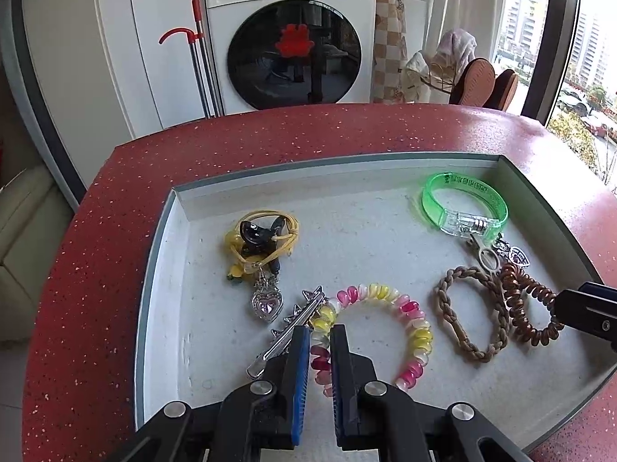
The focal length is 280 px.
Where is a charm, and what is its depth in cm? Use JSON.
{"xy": [266, 299], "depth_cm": 15.6}
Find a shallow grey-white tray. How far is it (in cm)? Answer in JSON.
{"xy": [364, 231], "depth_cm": 19.2}
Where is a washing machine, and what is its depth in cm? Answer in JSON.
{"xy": [291, 24], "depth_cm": 70.3}
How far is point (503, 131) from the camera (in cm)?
32.6
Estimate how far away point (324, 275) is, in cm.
17.1
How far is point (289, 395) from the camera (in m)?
0.077
